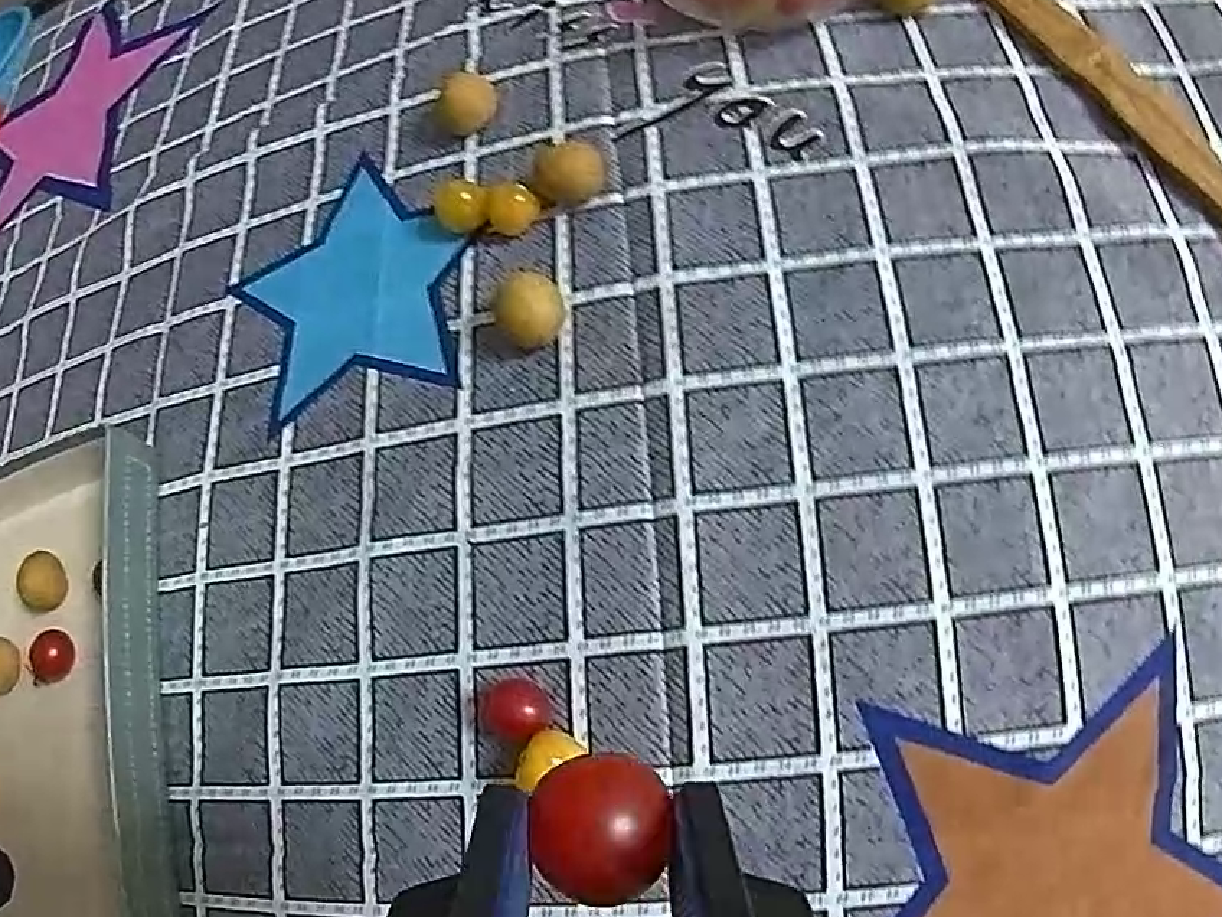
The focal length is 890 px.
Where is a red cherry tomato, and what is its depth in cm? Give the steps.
Pixel: (595, 813)
Edge pixels: (600, 754), (600, 906)
Span in pixels = 906 - 754 = 152 px
Real span ≈ 2.0 cm
Depth = focal length · real span / span in pixels = 890 · 2.0 / 152 = 11.7 cm
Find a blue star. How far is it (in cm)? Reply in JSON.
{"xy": [355, 299], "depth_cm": 34.6}
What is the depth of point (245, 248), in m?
0.372
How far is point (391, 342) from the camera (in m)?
0.336
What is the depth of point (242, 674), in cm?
32.4
